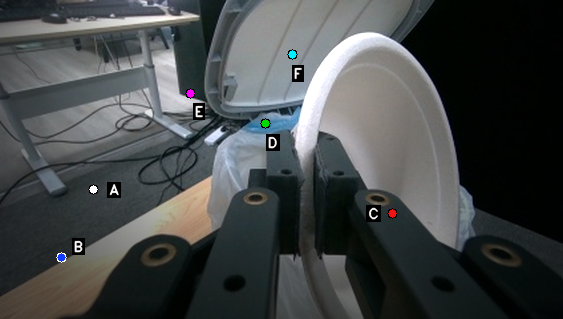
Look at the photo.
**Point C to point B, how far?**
About 147.6cm

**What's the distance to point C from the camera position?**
About 7.0cm

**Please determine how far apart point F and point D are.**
About 8.3cm

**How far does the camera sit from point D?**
About 31.2cm

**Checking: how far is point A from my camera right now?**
About 149.0cm

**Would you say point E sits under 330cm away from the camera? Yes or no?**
Yes

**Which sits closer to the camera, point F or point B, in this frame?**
Point F

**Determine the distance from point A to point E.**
About 100.0cm

